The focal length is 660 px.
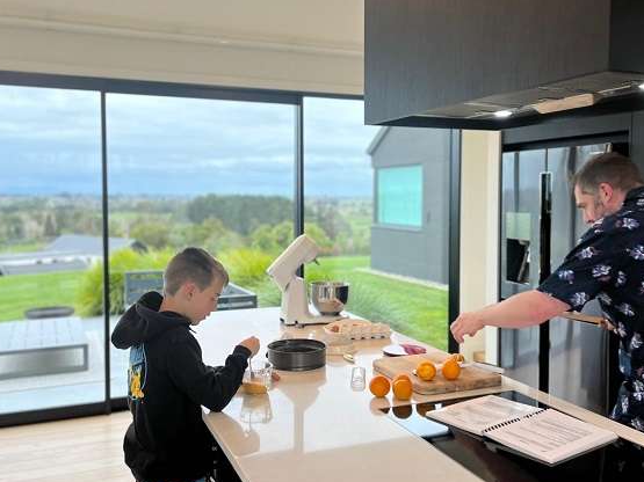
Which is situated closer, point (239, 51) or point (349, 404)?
point (349, 404)

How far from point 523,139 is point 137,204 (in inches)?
100

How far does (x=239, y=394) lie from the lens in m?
1.98

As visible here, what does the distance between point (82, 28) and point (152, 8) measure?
545mm

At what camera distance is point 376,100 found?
6.34 ft

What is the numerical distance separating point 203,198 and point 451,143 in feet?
6.77

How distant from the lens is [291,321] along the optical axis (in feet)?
9.60

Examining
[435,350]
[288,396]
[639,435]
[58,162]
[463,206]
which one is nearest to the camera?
[639,435]

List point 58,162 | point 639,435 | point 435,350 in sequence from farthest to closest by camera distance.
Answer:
point 58,162 → point 435,350 → point 639,435

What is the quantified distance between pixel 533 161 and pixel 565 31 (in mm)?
2600

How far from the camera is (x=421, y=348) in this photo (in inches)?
94.9

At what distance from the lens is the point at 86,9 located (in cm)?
380

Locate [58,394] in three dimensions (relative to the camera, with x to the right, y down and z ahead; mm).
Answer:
(-1747, 1019, 4456)

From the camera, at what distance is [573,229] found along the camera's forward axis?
3.47 m

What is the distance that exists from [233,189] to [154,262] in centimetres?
76

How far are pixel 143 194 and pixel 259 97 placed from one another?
1.06 meters

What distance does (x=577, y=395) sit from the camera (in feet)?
11.5

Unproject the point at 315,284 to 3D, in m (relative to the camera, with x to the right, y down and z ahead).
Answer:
(-0.03, 0.20, 3.09)

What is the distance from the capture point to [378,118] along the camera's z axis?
1959 millimetres

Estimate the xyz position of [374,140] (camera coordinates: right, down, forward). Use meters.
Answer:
(0.41, -0.80, 5.22)

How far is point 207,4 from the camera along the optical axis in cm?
378

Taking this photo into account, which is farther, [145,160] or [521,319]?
[145,160]

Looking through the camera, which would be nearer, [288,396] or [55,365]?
[288,396]
